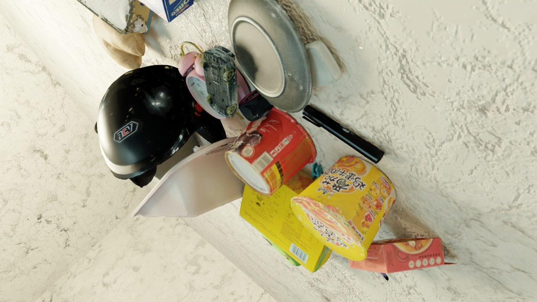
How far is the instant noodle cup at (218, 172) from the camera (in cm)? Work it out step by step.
Endpoints: (219, 141), (219, 206)
True span ≈ 17.2 cm
Apparent span = 206 - 141 = 65 px
Focal length ≈ 380 px
Distance from the camera = focal length * true span / apparent span = 380 * 17.2 / 65 = 100.6 cm
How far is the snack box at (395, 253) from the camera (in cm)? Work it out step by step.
Endpoints: (349, 262), (442, 249)
True span ≈ 15.3 cm
Apparent span = sqrt((442 - 349)^2 + (262 - 249)^2) = 94 px
Distance from the camera = focal length * true span / apparent span = 380 * 15.3 / 94 = 61.9 cm
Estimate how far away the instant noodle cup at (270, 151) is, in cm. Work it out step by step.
Endpoints: (236, 176), (302, 125)
True span ≈ 14.5 cm
Apparent span = sqrt((302 - 236)^2 + (176 - 125)^2) = 83 px
Distance from the camera = focal length * true span / apparent span = 380 * 14.5 / 83 = 66.4 cm
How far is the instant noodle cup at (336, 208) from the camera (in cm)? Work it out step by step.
Endpoints: (300, 192), (366, 257)
True span ≈ 14.2 cm
Apparent span = sqrt((366 - 300)^2 + (257 - 192)^2) = 93 px
Distance from the camera = focal length * true span / apparent span = 380 * 14.2 / 93 = 58.0 cm
